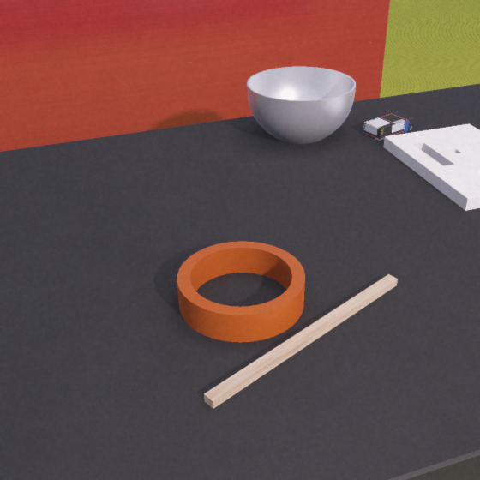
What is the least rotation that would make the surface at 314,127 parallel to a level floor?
67°
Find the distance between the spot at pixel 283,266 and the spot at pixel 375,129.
31.3 centimetres
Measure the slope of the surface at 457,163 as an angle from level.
1°
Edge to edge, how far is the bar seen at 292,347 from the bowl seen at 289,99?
25.0 centimetres
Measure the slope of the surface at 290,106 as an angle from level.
88°
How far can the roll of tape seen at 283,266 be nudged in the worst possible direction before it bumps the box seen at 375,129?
29.4 centimetres
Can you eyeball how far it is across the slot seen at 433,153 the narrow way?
1.3 centimetres
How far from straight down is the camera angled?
58°
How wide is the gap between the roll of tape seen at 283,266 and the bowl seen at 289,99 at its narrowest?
22.9 centimetres
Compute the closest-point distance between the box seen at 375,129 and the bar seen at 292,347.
28.1 centimetres
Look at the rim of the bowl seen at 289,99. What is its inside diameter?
12.0 centimetres
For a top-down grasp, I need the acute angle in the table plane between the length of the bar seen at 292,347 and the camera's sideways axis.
42°
